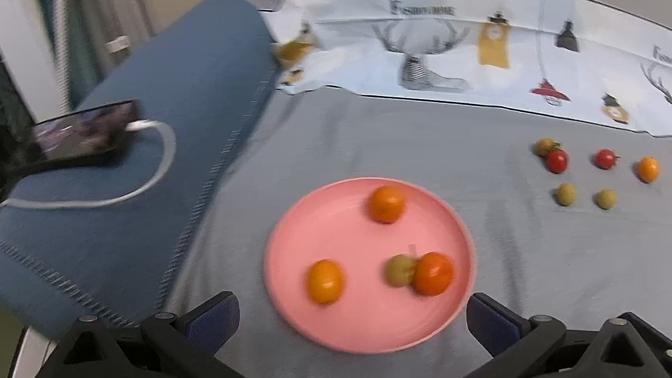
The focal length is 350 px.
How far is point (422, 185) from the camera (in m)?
0.412
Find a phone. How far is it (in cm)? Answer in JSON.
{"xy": [84, 134], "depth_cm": 24.4}
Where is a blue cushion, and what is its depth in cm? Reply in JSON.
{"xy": [143, 160], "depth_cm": 26.9}
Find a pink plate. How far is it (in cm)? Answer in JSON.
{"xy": [317, 319], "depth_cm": 30.0}
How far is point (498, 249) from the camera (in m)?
0.344
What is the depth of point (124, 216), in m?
0.244
